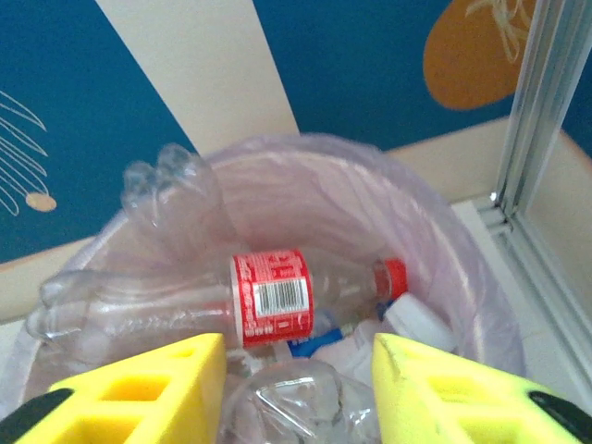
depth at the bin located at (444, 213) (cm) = 19.8
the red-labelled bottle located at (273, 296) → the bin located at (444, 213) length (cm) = 11.0
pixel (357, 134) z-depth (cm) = 43.8
